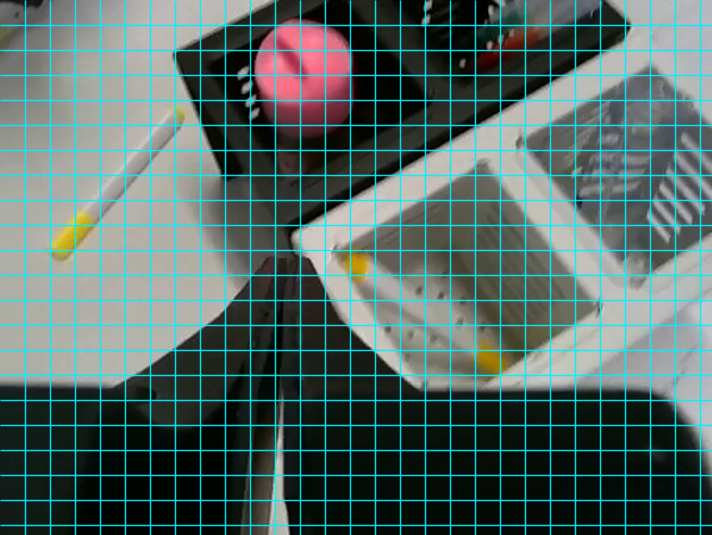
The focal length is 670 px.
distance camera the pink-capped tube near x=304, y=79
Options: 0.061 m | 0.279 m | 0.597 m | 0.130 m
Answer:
0.279 m
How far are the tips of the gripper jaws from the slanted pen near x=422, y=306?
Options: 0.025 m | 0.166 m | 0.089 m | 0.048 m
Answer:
0.166 m
